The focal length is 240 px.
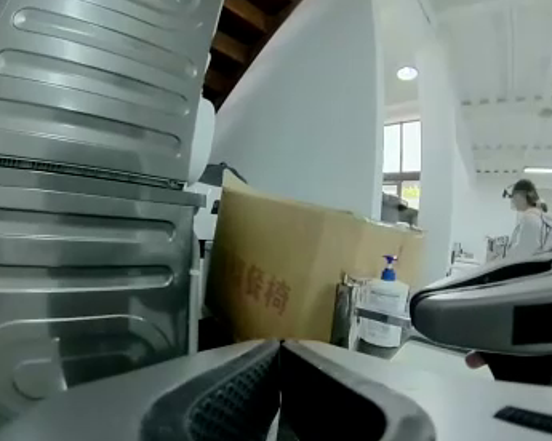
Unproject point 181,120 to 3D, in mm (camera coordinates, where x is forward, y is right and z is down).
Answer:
(468, -198, -212)

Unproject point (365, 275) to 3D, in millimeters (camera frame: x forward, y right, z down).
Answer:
(520, 203, 125)

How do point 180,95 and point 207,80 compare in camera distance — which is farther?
point 207,80

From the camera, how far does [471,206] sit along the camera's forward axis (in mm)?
4898

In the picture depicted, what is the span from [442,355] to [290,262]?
0.42 meters

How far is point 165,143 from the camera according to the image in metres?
0.45

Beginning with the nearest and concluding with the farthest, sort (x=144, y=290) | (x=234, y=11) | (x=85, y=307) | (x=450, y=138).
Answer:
(x=85, y=307) → (x=144, y=290) → (x=234, y=11) → (x=450, y=138)

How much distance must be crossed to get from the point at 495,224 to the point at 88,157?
6834 millimetres

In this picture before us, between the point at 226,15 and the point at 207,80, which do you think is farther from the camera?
the point at 207,80

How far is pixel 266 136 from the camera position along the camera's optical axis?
148.8cm

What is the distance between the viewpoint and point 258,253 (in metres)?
0.63

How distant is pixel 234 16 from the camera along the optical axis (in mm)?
1240

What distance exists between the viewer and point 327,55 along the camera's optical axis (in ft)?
3.93

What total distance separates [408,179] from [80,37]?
6.00m

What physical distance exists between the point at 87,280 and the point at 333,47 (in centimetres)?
150.9

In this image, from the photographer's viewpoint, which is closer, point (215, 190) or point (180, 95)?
point (180, 95)

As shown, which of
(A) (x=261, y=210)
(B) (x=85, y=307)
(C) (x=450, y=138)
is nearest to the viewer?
(B) (x=85, y=307)

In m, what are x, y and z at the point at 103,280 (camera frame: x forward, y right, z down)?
(0.380, -0.318, 0.110)

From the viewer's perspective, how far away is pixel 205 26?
47.4 centimetres

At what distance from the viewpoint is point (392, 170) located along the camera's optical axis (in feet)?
17.44

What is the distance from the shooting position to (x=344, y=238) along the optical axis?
19.33 inches

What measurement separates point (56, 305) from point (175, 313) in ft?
0.79

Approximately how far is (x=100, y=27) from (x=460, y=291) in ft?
2.05
